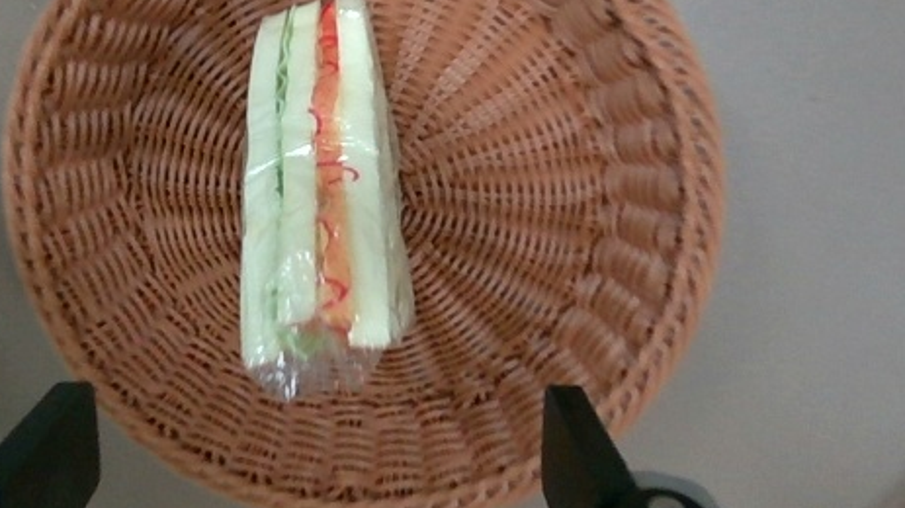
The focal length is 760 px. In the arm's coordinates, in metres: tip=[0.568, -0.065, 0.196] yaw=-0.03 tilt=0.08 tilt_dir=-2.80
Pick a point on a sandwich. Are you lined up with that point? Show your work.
Sandwich: at (321, 196)
Spot straight below the gripper: (363, 263)
Gap right in the picture: about -0.016 m
Gap up in the picture: about 0.019 m
Picture right, in the arm's axes = (cos(yaw), sin(yaw)) = (cos(-0.03), sin(-0.03)) = (1.000, -0.030)
Picture up, in the arm's axes = (-sin(yaw), cos(yaw)) = (0.030, 1.000)
Move = gap right * picture right + gap up * picture up = -0.016 * (1.000, -0.030) + 0.019 * (0.030, 1.000) = (-0.015, 0.019) m
Target = tip + move = (0.568, -0.065) + (-0.015, 0.019) = (0.553, -0.046) m
Distance to move = sqrt((-0.015)^2 + 0.019^2) = 0.024 m
Lined up (within 0.02 m)? 0.024 >= 0.02, so no
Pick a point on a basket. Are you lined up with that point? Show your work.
Basket: at (571, 165)
Spot straight below the gripper: (363, 263)
Gap right in the picture: about 0.084 m
Gap up in the picture: about 0.011 m
Picture right, in the arm's axes = (cos(yaw), sin(yaw)) = (cos(-0.03), sin(-0.03)) = (1.000, -0.030)
Picture up, in the arm's axes = (-sin(yaw), cos(yaw)) = (0.030, 1.000)
Move = gap right * picture right + gap up * picture up = 0.084 * (1.000, -0.030) + 0.011 * (0.030, 1.000) = (0.084, 0.008) m
Target = tip + move = (0.568, -0.065) + (0.084, 0.008) = (0.652, -0.057) m
Distance to move = sqrt(0.084^2 + 0.008^2) = 0.084 m
Lined up (within 0.02 m)? 0.084 >= 0.02, so no
